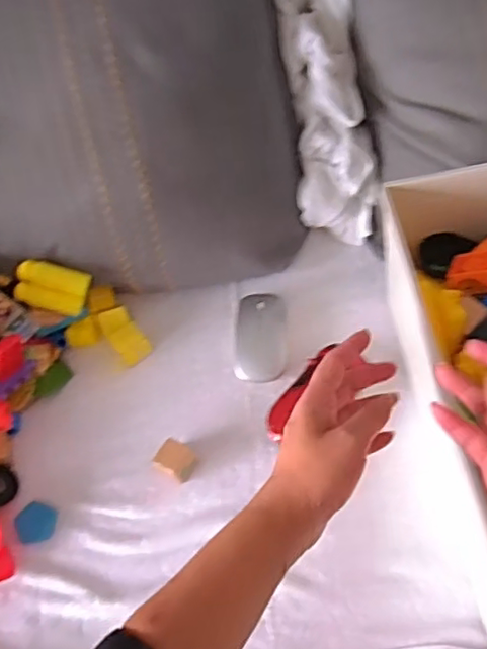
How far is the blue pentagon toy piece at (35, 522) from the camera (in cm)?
60.4
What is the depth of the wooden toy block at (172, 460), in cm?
61.5
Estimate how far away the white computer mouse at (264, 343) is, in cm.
68.9
